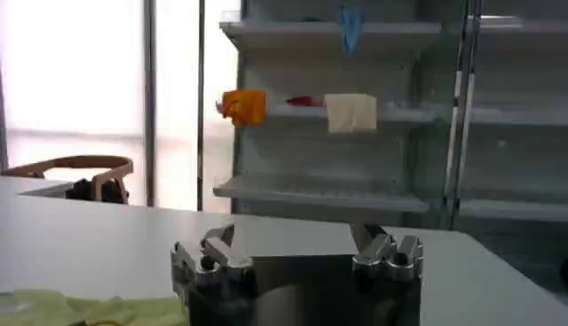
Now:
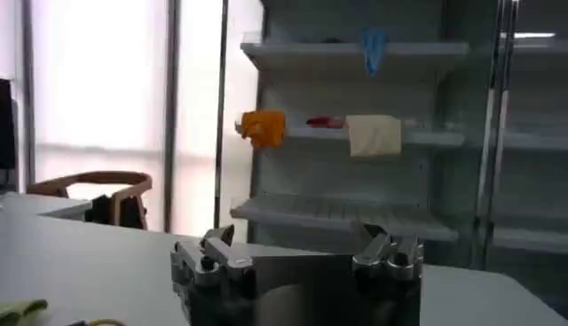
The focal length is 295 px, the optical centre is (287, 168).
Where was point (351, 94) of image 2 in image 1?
[330, 74]
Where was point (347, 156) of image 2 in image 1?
[325, 134]
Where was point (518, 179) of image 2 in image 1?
[485, 154]
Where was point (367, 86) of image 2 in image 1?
[346, 66]
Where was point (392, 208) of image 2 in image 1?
[370, 184]
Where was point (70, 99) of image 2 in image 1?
[41, 81]
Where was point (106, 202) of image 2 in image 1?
[86, 186]
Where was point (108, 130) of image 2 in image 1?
[85, 113]
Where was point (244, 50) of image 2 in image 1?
[223, 29]
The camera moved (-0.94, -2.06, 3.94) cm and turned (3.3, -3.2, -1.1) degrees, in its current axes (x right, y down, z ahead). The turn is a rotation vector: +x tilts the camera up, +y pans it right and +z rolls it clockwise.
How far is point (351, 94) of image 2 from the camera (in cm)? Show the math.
In image 1: (330, 74)
Lens distortion: small
Without the rotation = (330, 74) rotated by (-3.3, 3.2, 1.1) degrees = (348, 93)
Shift in x = 348 - 351 = -3 px, too small to triangulate
Depth by eye ~ 150.5 cm
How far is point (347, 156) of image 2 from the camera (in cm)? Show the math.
In image 1: (325, 134)
Lens distortion: small
Without the rotation = (325, 134) rotated by (-3.3, 3.2, 1.1) degrees = (342, 152)
Shift in x = 342 - 347 = -5 px, too small to triangulate
Depth by eye ~ 150.4 cm
